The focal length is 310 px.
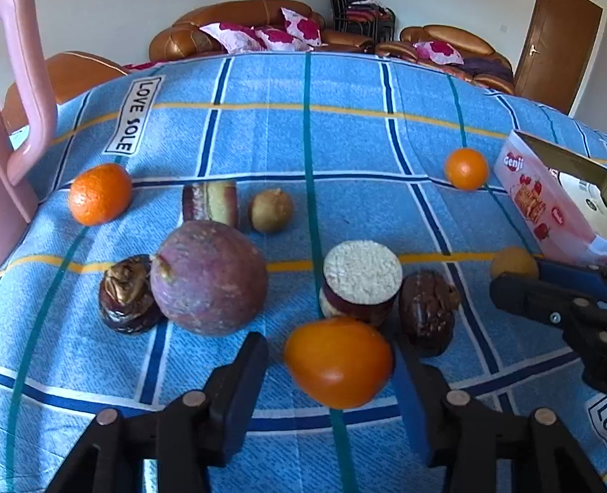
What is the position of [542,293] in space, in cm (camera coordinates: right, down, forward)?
(10.1, 1.9, 10.0)

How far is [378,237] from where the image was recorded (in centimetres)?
17.6

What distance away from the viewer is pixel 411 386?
0.081m

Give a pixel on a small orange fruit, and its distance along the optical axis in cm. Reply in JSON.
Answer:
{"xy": [338, 361], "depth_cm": 9.8}

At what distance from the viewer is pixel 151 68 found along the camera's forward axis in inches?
10.06

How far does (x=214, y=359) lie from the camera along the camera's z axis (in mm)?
122

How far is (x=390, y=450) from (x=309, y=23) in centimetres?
324.2

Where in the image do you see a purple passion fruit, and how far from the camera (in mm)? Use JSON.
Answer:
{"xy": [209, 283], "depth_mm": 103}

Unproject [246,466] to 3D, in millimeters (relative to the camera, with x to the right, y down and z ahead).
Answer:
(-22, 80, 90)

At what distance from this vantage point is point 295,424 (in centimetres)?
10.4

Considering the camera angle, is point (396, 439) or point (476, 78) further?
point (476, 78)

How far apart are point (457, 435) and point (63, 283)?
0.648 ft

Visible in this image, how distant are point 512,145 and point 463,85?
0.110 metres

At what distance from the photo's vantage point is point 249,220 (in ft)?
0.574

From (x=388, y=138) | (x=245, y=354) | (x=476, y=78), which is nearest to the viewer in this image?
(x=245, y=354)

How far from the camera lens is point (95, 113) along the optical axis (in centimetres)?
23.1

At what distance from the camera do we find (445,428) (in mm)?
61

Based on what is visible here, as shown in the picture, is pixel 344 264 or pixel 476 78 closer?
pixel 344 264

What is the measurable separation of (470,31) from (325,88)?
415.3 cm
